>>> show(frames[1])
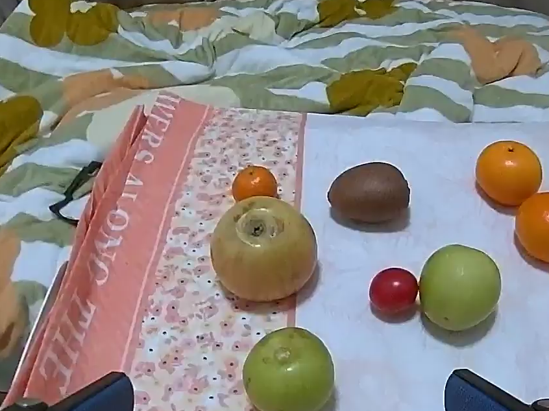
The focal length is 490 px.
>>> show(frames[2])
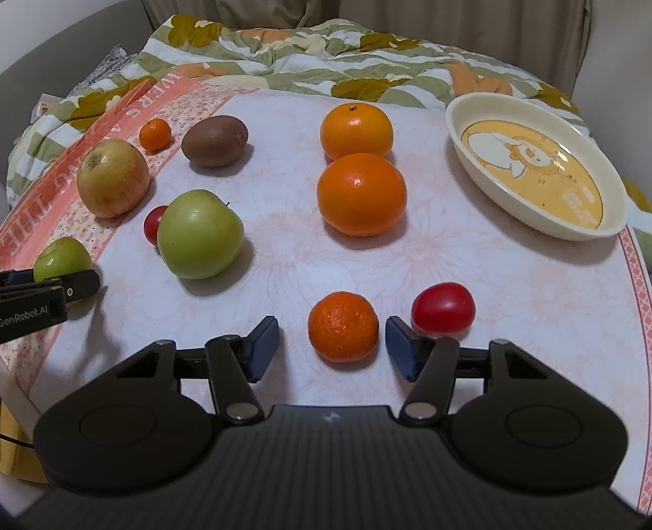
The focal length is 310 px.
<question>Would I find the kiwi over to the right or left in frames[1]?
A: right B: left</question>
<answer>A: right</answer>
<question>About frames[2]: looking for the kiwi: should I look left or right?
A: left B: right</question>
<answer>A: left</answer>
